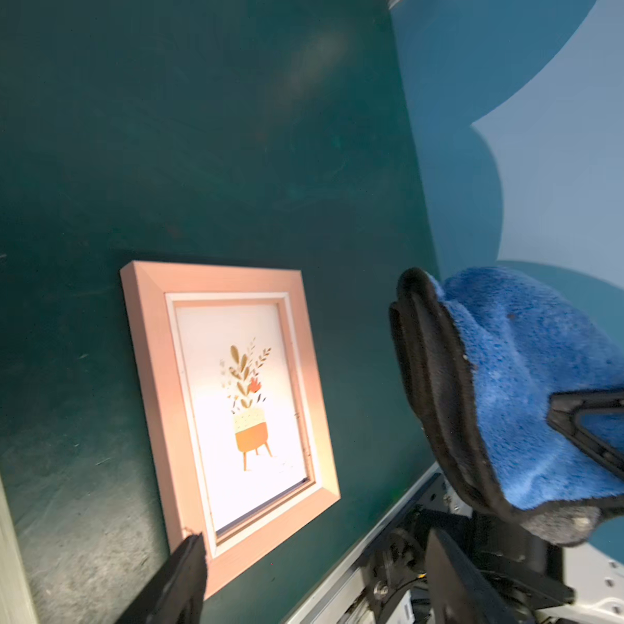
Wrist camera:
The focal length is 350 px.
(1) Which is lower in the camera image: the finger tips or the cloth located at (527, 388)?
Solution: In the camera image, the finger tips appear lower than the cloth located at (527, 388).
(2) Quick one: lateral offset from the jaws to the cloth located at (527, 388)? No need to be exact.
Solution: 10 cm to the right to line up with the cloth located at (527, 388).
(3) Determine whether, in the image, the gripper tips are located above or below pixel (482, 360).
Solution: The gripper tips appear below pixel (482, 360) in the image.
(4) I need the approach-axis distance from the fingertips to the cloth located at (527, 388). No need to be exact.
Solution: Around 8 cm to go.
